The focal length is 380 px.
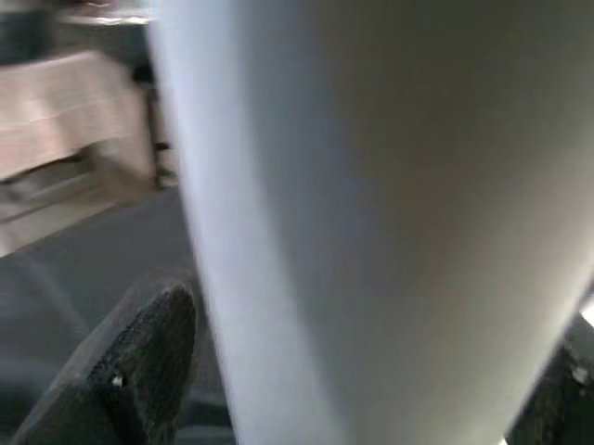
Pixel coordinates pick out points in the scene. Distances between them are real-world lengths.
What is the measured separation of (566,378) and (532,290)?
1.6cm

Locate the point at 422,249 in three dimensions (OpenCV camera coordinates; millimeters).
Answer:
(18, 5, 53)

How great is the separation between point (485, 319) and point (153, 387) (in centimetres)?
5.9

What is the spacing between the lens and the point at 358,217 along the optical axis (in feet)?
0.172

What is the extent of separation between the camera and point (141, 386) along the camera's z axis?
0.213 ft

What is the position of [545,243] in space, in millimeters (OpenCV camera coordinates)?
(36, 4, 55)

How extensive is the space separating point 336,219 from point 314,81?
0.061ft

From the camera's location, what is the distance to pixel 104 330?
70mm

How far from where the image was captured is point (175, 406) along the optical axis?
7.5 cm

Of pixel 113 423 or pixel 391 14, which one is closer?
pixel 391 14

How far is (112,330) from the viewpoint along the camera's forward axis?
2.74 inches

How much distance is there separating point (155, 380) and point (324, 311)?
3.5 cm

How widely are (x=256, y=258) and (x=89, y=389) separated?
0.033 meters

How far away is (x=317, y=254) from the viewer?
2.22 inches

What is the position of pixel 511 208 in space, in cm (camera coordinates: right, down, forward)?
(3.0, -0.1, 5.2)

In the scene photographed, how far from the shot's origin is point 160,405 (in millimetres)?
70

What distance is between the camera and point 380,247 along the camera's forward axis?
5.4 centimetres

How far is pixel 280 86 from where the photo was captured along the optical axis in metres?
0.046

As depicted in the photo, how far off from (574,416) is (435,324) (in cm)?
2.6
